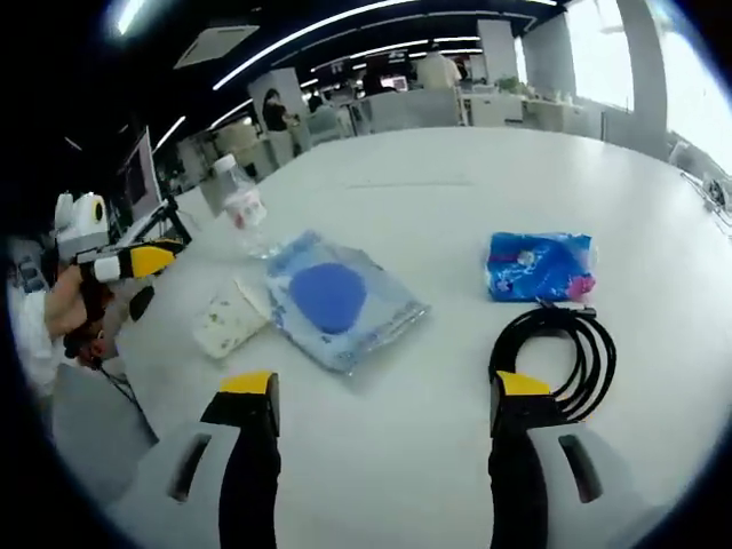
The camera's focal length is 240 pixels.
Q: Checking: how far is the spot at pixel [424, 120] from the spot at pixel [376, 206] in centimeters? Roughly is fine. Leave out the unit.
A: 90
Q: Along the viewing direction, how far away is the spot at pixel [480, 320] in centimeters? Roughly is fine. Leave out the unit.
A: 21
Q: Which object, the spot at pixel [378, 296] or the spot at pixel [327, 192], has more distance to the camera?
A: spot at pixel [327, 192]
